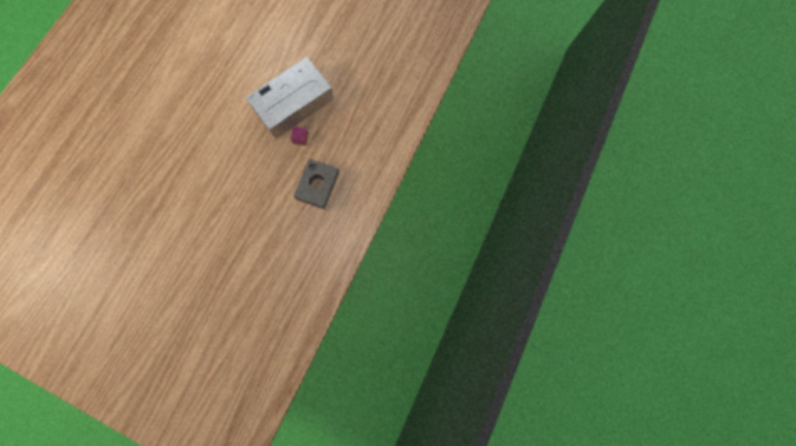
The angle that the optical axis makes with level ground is 79 degrees.
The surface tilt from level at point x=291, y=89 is 5 degrees.
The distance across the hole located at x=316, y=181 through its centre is 0.037 m.
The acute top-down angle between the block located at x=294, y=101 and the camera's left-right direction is 38 degrees.
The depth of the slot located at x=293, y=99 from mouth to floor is 0.004 m.
